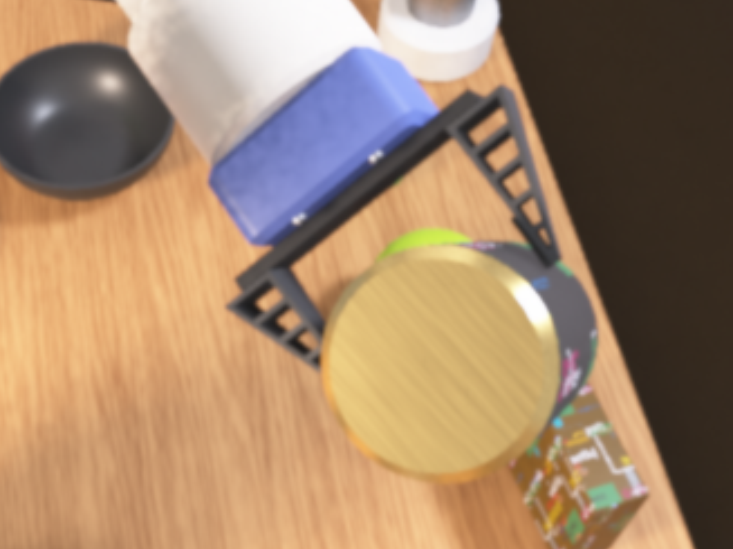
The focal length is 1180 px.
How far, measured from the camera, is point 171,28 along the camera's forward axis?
0.406 meters

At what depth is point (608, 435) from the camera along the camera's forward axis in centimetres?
59.8

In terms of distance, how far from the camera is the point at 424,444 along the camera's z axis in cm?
36.6

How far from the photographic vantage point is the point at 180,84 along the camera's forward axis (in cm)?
41.1
